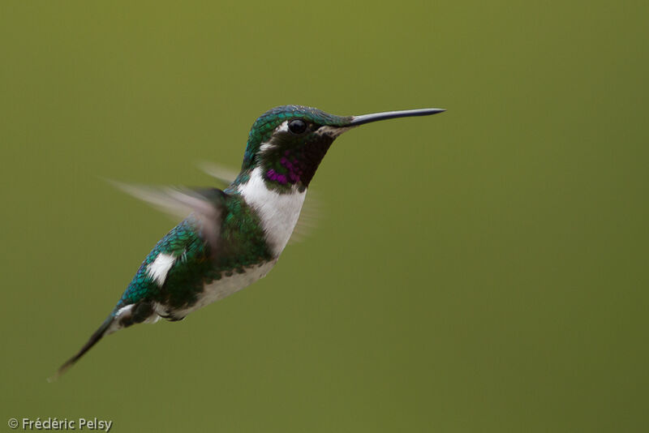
How far from the camera would you say the hummingbird at x=233, y=219 is? In centimetres, please. The hummingbird at x=233, y=219 sits about 17.2 centimeters away.
Please, the length of the hummingbird at x=233, y=219? In centimetres, please. Maybe 7.8 centimeters.
